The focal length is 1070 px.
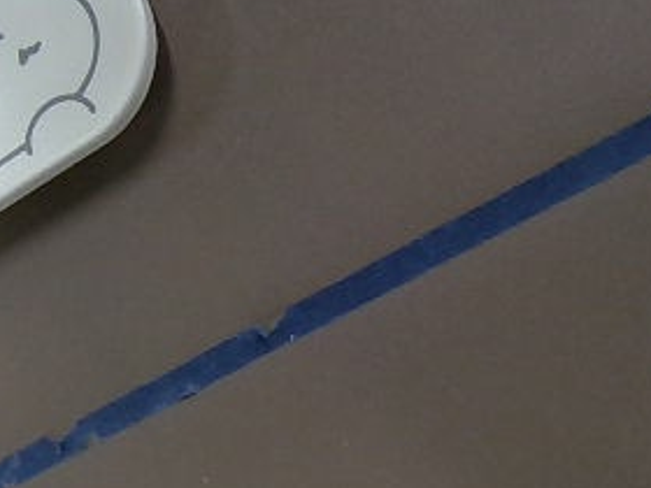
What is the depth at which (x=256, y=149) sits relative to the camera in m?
0.326

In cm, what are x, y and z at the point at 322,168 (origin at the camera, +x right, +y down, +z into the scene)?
(-0.1, -2.2, 31.8)

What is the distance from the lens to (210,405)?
12.82 inches

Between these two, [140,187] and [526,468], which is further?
[140,187]

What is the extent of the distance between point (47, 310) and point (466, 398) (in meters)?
0.141

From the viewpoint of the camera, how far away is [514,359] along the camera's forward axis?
11.54 inches

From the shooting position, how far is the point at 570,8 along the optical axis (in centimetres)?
29.5

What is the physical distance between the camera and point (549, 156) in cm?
29.4

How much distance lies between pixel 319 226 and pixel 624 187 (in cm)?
8.8

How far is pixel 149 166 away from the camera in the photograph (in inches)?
13.36

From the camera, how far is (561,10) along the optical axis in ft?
0.971

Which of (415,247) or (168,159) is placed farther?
(168,159)

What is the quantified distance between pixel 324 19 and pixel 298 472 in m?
0.134

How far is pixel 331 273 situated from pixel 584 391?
3.15 inches

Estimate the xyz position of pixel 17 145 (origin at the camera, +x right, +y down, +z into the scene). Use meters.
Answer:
(-0.100, -0.032, 0.355)

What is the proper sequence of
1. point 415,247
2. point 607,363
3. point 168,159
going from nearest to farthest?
point 607,363 < point 415,247 < point 168,159

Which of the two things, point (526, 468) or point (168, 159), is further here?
point (168, 159)

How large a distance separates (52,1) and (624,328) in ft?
0.683

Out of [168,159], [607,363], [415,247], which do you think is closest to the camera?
[607,363]

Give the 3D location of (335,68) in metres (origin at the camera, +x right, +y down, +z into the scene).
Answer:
(0.003, -0.052, 0.319)

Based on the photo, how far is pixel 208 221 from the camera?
33.1cm

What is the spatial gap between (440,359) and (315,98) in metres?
0.086

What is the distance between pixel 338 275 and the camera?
314 mm
